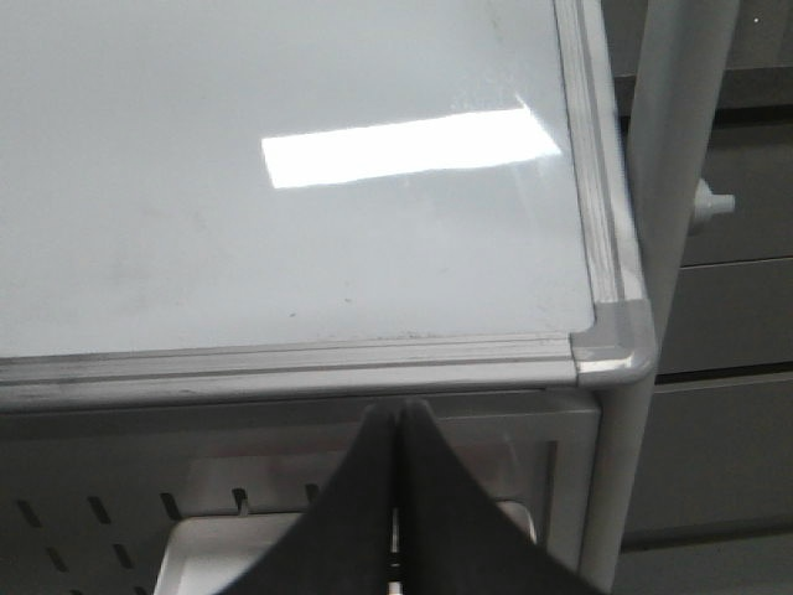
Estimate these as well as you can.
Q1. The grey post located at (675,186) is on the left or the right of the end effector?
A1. right

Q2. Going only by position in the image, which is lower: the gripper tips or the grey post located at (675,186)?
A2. the gripper tips

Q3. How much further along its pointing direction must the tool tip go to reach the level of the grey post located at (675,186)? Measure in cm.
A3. around 12 cm

